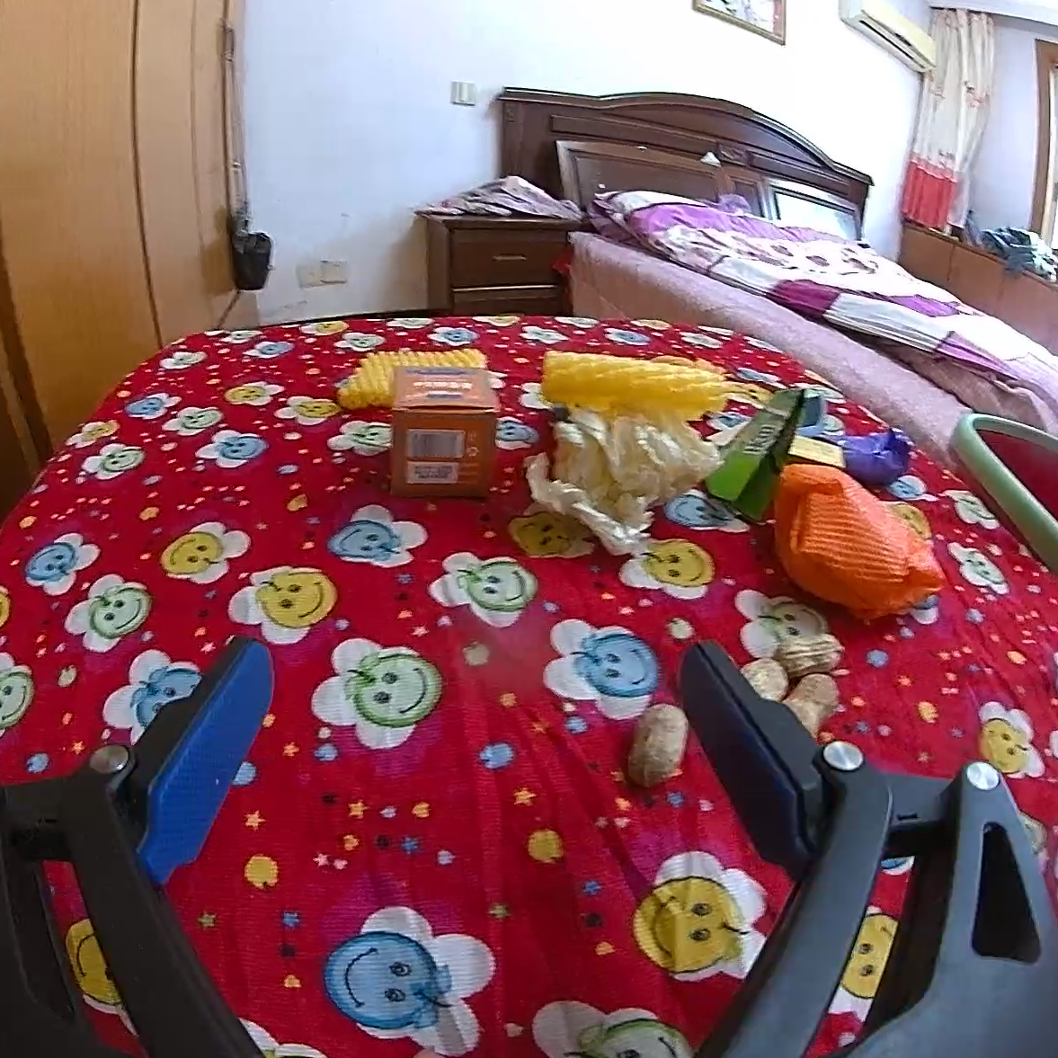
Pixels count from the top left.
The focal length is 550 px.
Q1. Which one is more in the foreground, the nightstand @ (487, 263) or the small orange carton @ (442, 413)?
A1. The small orange carton, by the look of it.

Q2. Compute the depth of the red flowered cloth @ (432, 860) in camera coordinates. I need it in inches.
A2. The red flowered cloth @ (432, 860) sits about 4.5 in away.

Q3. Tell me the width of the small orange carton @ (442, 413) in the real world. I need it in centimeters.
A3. Close to 4.1 cm.

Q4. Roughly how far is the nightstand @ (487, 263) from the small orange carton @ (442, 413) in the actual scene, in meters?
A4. 1.568 m

